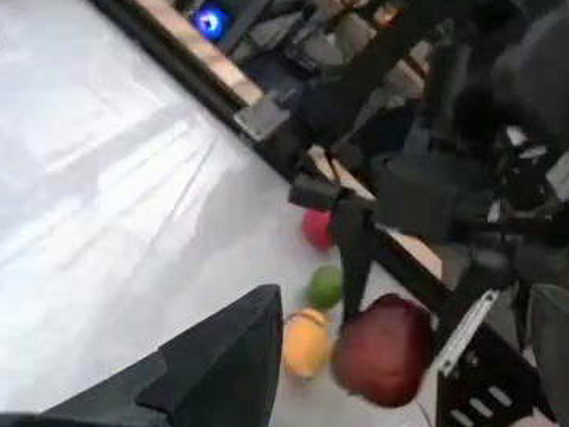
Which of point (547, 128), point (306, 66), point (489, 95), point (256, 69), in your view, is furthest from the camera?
point (306, 66)

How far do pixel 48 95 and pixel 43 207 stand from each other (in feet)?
0.510

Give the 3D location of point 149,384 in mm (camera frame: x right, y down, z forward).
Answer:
(-17, 21, 67)

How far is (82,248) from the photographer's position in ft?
1.546

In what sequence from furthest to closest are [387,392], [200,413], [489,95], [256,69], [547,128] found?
[256,69] → [387,392] → [489,95] → [547,128] → [200,413]

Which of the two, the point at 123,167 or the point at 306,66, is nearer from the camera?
the point at 123,167

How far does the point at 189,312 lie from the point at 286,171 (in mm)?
326

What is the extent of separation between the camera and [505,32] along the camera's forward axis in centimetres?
31.0

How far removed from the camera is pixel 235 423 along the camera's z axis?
0.259 feet

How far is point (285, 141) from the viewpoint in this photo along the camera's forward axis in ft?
2.510

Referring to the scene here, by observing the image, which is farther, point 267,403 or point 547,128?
point 547,128

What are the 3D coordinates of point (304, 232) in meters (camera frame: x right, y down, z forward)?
(0.030, 0.026, 0.704)

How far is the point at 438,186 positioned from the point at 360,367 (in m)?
0.131

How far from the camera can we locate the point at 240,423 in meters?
0.081

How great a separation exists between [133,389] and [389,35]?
2.063 ft

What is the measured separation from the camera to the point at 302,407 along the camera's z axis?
1.664 feet

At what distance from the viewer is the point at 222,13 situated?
2155 millimetres

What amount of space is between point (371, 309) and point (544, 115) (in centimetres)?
17.2

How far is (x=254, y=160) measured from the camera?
29.51 inches

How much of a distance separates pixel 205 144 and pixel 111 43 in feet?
0.583

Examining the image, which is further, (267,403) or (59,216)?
(59,216)

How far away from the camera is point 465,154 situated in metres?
0.322

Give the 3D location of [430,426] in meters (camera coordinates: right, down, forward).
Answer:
(0.180, 0.261, 0.611)
